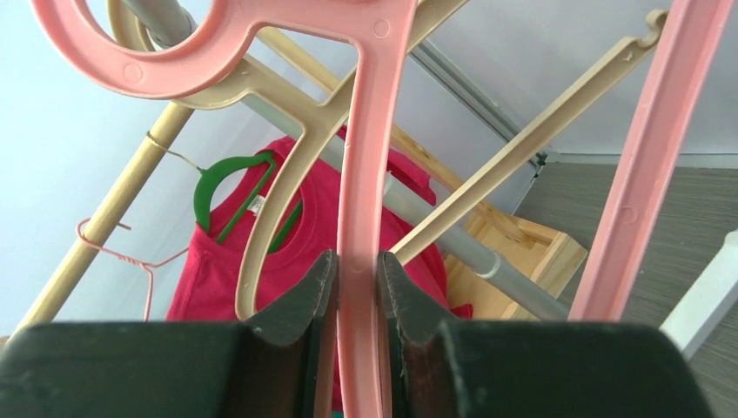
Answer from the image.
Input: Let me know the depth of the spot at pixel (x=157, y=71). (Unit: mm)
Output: approx. 132 mm
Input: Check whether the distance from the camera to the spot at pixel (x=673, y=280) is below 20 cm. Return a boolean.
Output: false
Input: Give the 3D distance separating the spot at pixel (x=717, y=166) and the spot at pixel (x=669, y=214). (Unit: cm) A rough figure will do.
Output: approx. 8 cm
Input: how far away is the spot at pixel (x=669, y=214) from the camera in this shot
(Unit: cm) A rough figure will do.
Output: approx. 47 cm
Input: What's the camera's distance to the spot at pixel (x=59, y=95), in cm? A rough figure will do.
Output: approx. 53 cm
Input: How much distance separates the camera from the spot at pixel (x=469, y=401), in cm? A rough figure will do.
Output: approx. 3 cm
